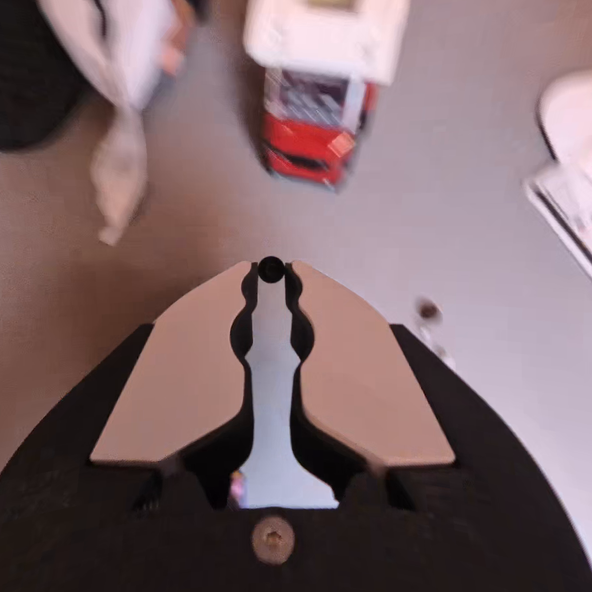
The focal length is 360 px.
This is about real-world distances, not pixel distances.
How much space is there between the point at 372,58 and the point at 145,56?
0.113 metres

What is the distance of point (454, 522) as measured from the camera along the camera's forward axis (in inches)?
2.26

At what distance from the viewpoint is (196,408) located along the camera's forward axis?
0.235 ft

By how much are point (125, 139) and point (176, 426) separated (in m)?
0.159

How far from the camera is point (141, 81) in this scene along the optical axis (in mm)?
179

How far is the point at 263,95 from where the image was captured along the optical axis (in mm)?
248

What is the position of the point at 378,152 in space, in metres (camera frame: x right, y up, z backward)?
(0.053, 0.096, -0.239)

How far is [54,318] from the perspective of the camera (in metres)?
0.216

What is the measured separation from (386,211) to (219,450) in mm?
196

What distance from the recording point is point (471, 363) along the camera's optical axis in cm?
21.2

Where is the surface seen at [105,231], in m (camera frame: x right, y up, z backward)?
(-0.127, 0.043, -0.228)

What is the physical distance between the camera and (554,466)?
200 mm

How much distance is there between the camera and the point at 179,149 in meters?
0.240

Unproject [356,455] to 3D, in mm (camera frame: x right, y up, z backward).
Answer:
(11, -29, -66)

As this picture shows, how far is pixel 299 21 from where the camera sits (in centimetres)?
15.9

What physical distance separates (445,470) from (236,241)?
0.187 m

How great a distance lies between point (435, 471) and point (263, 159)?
0.716 feet

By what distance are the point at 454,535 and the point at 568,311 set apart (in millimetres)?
213
